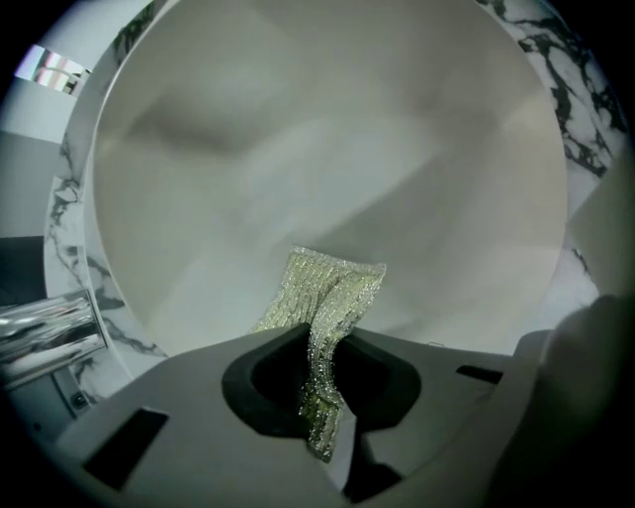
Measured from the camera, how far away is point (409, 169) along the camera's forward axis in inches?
3.69

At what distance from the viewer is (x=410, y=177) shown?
0.311 feet

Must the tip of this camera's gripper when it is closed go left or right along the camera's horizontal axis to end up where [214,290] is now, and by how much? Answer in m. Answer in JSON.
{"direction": "left", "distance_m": 0.085}

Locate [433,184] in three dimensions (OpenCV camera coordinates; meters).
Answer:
(0.090, -0.051, 0.092)

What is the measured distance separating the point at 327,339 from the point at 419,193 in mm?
121

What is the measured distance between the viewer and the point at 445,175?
0.089m

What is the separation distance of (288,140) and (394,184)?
87 millimetres

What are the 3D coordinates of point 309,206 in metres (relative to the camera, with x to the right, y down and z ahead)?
(-0.005, -0.032, 0.109)

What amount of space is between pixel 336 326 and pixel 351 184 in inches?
3.85

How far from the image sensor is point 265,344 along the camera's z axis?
0.070 m

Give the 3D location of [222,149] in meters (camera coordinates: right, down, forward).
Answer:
(-0.074, -0.082, 0.097)

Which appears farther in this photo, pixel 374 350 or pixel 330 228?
pixel 330 228

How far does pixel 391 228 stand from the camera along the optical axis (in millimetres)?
104

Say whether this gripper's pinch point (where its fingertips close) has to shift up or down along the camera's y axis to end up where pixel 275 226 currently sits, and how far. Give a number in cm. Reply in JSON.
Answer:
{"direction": "up", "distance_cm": 7.2}

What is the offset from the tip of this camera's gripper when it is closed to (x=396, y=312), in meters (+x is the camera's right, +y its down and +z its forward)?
(0.060, -0.002, 0.001)

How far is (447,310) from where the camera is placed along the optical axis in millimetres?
107

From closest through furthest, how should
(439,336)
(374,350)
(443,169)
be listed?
(374,350) < (443,169) < (439,336)

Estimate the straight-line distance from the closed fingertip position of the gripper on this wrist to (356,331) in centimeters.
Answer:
3.0

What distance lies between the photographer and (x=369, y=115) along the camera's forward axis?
89 millimetres

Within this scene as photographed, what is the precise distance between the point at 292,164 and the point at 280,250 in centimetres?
6.7

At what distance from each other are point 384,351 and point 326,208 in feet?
0.313

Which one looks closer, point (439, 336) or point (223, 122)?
point (223, 122)

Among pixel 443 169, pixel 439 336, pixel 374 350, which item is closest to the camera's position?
pixel 374 350

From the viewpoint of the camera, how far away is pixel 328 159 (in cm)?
10.0

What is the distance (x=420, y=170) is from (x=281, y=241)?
0.120 meters

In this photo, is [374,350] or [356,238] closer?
[374,350]

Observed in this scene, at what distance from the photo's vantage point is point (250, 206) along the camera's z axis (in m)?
0.109
